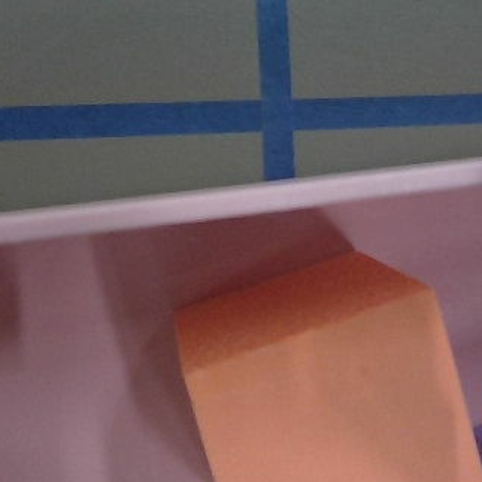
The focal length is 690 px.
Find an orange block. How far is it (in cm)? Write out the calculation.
Location: (320, 372)
Edge pixels: (201, 434), (453, 367)
Size in pixels = sqrt((453 - 201)^2 + (434 - 367)^2) = 261 px
True size: about 6.1 cm
Depth = focal length * true size / size in pixels = 690 * 6.1 / 261 = 16.1 cm
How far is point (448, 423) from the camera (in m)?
0.164
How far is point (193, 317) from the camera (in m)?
0.199
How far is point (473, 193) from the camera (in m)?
0.224
